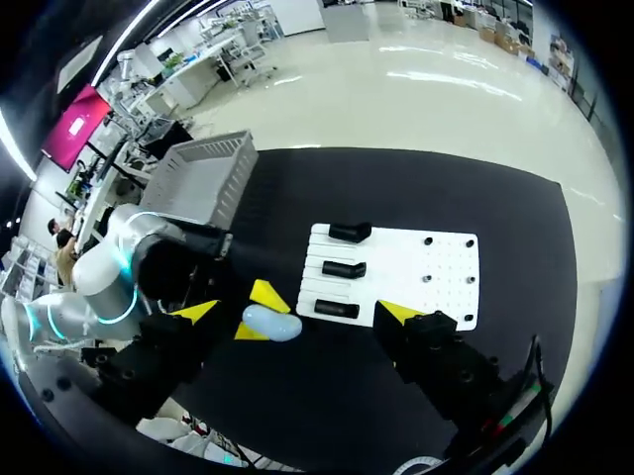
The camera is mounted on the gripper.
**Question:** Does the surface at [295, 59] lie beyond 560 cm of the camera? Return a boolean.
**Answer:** false

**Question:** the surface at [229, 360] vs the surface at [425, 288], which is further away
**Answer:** The farther one is the surface at [229, 360].

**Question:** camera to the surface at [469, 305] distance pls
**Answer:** I'd estimate 23.6 cm.

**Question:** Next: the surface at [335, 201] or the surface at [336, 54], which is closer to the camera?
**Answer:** That would be the surface at [335, 201].

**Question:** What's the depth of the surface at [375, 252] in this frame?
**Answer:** The camera is 31.6 cm from the surface at [375, 252].

